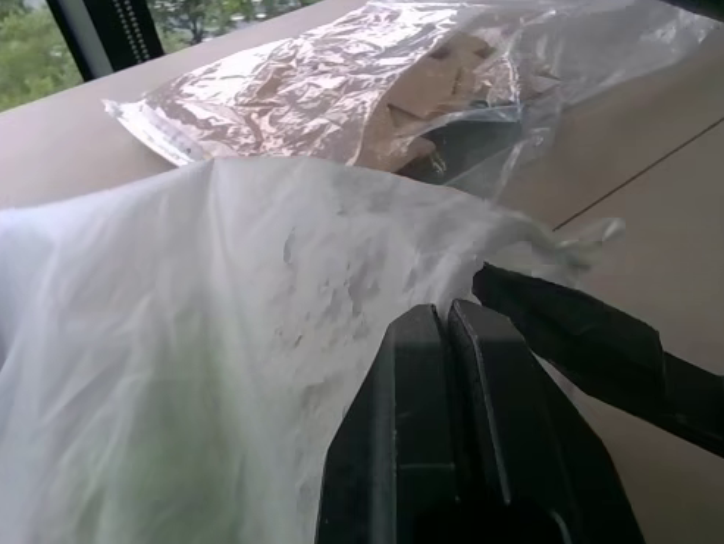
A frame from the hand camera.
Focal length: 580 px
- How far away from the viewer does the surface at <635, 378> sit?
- That's 5.2 in.
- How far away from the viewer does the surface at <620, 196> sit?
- That's 11.1 in.
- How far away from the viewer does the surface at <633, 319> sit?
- That's 5.4 in.
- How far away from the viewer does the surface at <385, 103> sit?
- That's 12.7 in.
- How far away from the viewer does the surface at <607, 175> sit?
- That's 11.5 in.
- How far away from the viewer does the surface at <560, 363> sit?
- That's 5.1 in.
